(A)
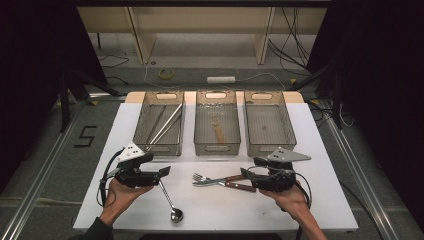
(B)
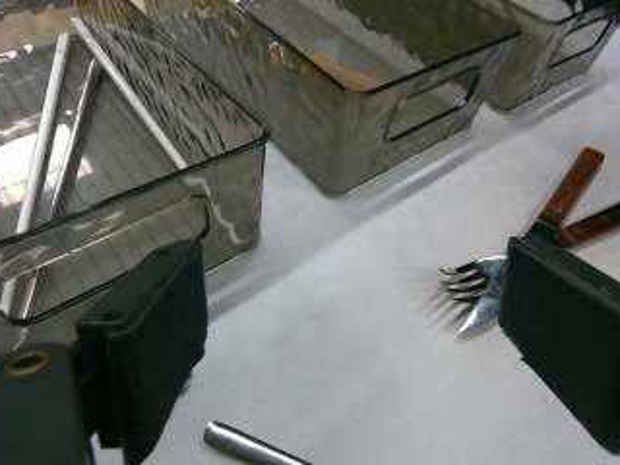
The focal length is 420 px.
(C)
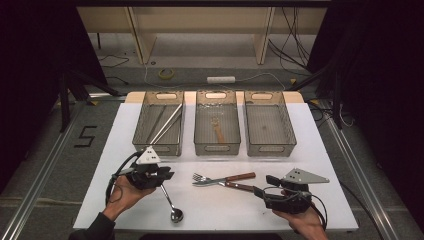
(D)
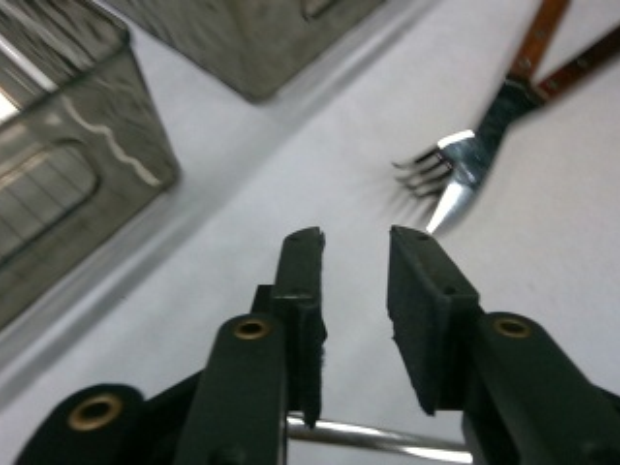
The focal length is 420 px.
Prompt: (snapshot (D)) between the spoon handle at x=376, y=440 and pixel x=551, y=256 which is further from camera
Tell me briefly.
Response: I think pixel x=551, y=256.

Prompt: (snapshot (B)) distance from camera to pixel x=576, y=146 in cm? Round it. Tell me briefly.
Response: Close to 32 centimeters.

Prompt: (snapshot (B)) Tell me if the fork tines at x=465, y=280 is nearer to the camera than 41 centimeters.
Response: Yes

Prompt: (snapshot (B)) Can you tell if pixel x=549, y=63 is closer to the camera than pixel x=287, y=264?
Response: No

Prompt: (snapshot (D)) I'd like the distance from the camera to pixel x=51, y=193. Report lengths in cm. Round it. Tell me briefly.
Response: 19 centimeters from the camera.

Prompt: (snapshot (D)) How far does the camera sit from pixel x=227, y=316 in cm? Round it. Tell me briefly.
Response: 17 centimeters, roughly.

